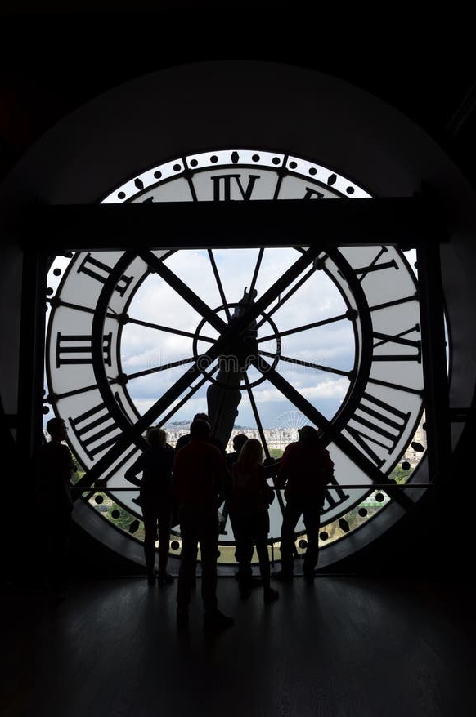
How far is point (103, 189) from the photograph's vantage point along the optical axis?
4039mm

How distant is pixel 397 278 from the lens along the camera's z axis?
4.02 meters

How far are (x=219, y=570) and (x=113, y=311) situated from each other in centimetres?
182

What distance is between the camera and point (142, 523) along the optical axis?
3.99 meters

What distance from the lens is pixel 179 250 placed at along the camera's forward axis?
3.73 metres

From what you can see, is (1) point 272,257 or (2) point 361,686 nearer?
(2) point 361,686

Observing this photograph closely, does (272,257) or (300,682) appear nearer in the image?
(300,682)

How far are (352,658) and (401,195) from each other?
2.68 metres

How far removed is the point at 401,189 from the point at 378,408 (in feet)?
4.65

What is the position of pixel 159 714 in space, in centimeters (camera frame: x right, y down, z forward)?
(-22, 99, 167)

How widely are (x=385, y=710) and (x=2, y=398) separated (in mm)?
2424

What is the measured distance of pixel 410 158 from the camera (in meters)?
3.32

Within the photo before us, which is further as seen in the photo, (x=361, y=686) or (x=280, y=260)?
(x=280, y=260)

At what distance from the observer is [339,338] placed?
404cm

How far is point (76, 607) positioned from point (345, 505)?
1867mm

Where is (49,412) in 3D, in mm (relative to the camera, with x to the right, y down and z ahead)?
(-1258, 363, 4013)

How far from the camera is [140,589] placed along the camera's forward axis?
312cm

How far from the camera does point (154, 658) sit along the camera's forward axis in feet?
6.94

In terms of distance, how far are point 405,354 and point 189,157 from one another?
1981 millimetres

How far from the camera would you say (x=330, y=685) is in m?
1.87

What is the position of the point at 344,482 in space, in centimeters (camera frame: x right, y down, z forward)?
(71, 82, 400)
